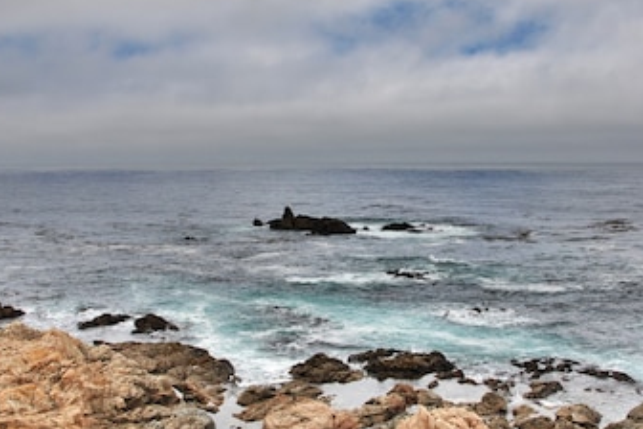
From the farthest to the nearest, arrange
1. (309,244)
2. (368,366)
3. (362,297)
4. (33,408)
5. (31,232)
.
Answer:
(31,232) > (309,244) > (362,297) > (368,366) > (33,408)

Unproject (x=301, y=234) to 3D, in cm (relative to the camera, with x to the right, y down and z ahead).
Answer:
(-230, 245, 7382)

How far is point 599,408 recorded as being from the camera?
2407cm

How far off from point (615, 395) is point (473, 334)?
31.9ft

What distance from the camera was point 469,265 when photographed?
177 feet

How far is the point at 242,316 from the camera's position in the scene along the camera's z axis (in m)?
37.9

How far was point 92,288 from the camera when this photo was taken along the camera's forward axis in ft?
151

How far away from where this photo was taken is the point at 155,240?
233 feet

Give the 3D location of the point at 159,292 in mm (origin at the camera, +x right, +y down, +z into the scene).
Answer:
(-11284, 5492, 44751)

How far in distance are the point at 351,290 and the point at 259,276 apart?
817 centimetres

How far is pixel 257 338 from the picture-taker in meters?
33.7

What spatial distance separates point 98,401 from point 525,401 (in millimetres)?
16011

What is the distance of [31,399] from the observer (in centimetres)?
1986

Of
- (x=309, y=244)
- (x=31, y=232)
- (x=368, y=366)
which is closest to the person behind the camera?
(x=368, y=366)

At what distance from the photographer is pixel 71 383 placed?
21046 mm

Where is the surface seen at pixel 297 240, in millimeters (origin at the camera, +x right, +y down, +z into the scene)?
(-2578, 2923, 69417)

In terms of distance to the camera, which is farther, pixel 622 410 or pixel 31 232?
pixel 31 232

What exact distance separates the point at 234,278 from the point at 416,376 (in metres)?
23.7

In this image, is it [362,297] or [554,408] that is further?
[362,297]

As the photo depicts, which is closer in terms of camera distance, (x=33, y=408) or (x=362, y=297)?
(x=33, y=408)

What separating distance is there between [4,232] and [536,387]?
7162 centimetres

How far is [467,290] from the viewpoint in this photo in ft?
146

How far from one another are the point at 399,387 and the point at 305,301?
17.3m
